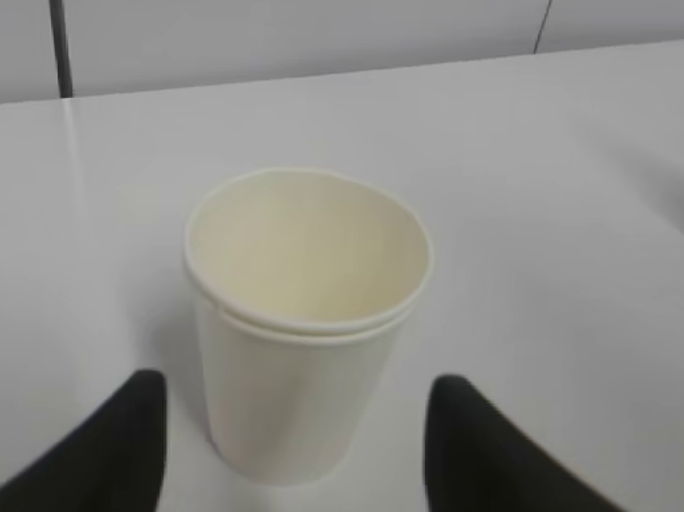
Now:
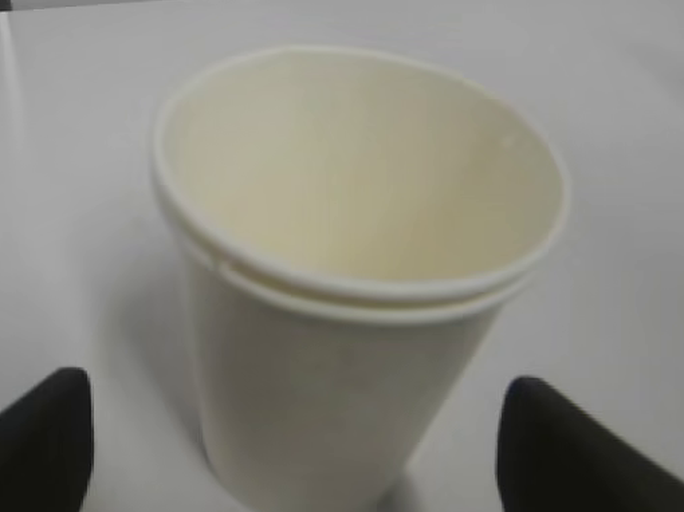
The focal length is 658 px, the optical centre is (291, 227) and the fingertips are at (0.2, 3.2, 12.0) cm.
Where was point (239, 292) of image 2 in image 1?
[230, 326]
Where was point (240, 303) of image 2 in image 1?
[232, 332]
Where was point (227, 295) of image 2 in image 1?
[223, 327]
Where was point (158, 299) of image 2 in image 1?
[181, 326]
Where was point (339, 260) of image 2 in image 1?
[306, 303]
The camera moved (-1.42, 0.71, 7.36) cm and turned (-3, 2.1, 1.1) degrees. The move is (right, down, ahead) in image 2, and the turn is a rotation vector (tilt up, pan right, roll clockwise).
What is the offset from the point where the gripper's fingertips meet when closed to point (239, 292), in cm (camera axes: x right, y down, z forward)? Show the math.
Match in image 1: (230, 326)
Lens distortion: small
Without the rotation = (230, 326) rotated by (3, -2.1, -1.1) degrees = (208, 293)
Parallax in x = 208 − 239 = -31 px
Pixels from centre = 208 − 291 = -83 px
Depth = (focal length × move right − pixels from centre × move ahead) ÷ parallax = (658 × (-1.42) − (-83) × 7.36) ÷ (-31) = (-934.36 − (-610.88)) ÷ (-31) = -323.48 ÷ (-31) = 10.4 cm
Right of the camera = (x − centre x) × depth ÷ focal length = (239 − 291) × 10.4 ÷ 658 = -0.8 cm
Down from the camera = (y − centre y) × depth ÷ focal length = (292 − 227) × 10.4 ÷ 658 = 1.0 cm
Offset = (right, down, depth) − fingertips = (-0.8, 1.0, 10.4) − (0.2, 3.2, 12.0) = (-1.0, -2.2, -1.6) cm
Would closing now pinch that exact spot? no
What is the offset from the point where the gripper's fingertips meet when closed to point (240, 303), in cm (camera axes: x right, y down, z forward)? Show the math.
Match in image 1: (232, 332)
Lens distortion: small
Without the rotation = (232, 332) rotated by (3, -2.1, -1.1) degrees = (210, 299)
Parallax in x = 210 − 240 = -30 px
Pixels from centre = 210 − 291 = -81 px
Depth = (focal length × move right − pixels from centre × move ahead) ÷ parallax = (658 × (-1.42) − (-81) × 7.36) ÷ (-30) = (-934.36 − (-596.16)) ÷ (-30) = -338.2 ÷ (-30) = 11.3 cm
Right of the camera = (x − centre x) × depth ÷ focal length = (240 − 291) × 11.3 ÷ 658 = -0.9 cm
Down from the camera = (y − centre y) × depth ÷ focal length = (303 − 227) × 11.3 ÷ 658 = 1.3 cm
Offset = (right, down, depth) − fingertips = (-0.9, 1.3, 11.3) − (0.2, 3.2, 12.0) = (-1.1, -1.9, -0.7) cm
Would closing now pinch that exact spot? no
